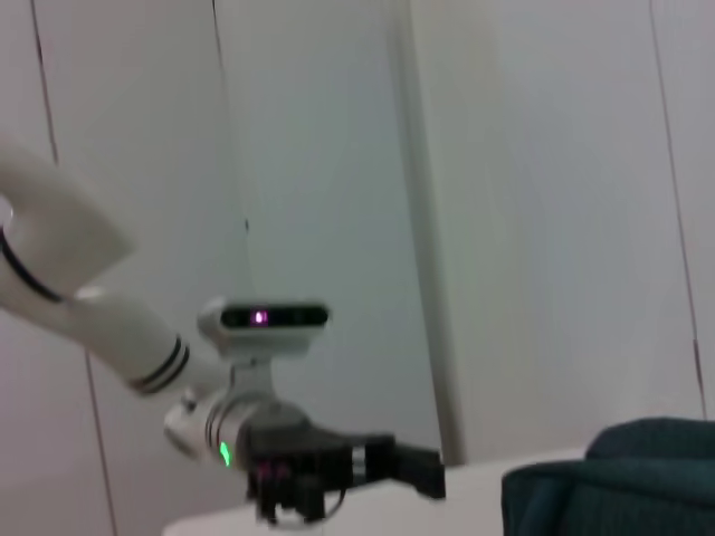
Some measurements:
- depth reading for the bag at pixel (626,481) (cm): 27.7
- depth reading for the spot at pixel (379,178) (cm): 124.7
- depth reading for the spot at pixel (599,324) (cm): 83.5
- depth reading for the spot at pixel (291,58) (cm): 122.5
